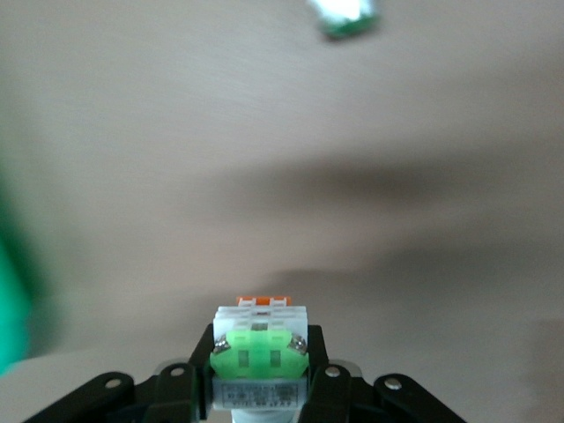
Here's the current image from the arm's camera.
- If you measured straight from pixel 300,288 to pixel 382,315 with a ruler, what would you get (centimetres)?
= 5.2
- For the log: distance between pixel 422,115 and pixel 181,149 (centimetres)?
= 12.8
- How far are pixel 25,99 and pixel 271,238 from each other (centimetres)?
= 15.6
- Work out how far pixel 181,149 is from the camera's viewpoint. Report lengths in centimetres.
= 18.7
